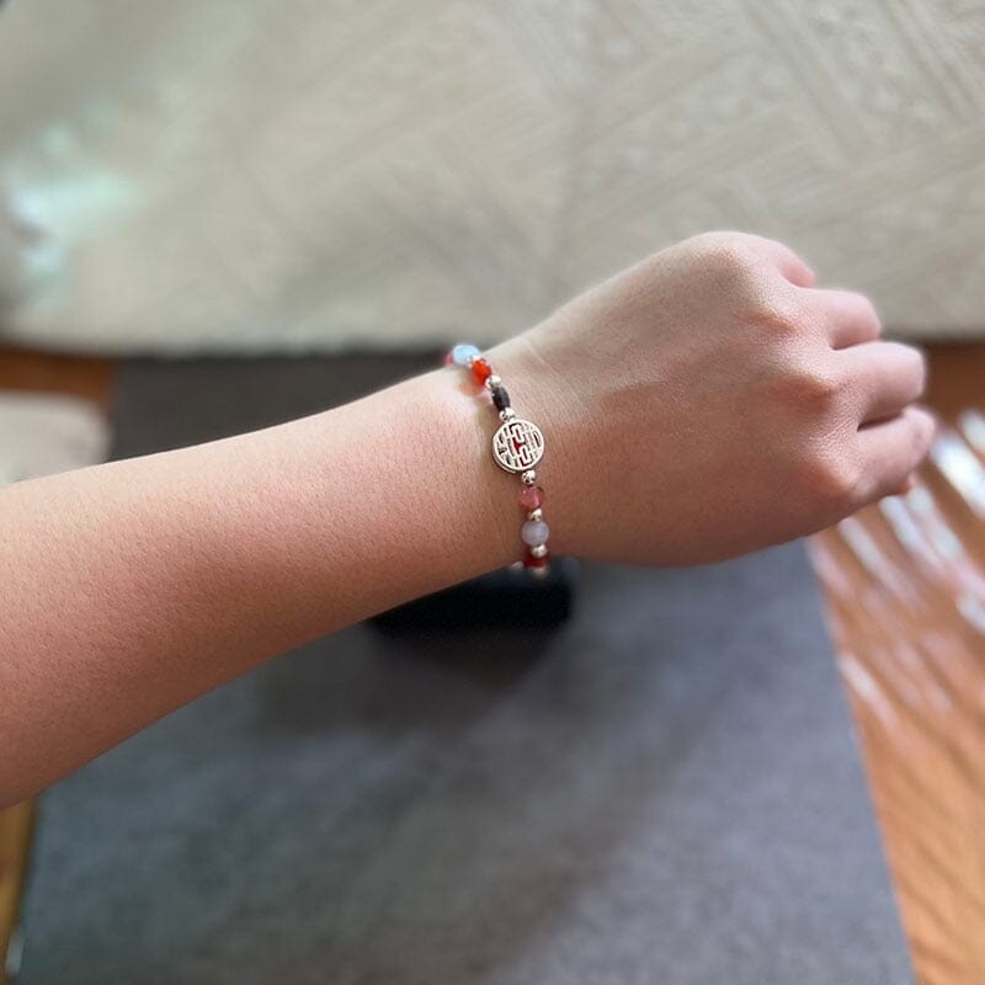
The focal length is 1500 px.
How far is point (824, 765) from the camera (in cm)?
42.3
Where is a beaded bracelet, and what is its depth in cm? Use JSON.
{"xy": [514, 454], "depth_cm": 36.4}
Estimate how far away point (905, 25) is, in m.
0.418
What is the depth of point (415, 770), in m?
0.424
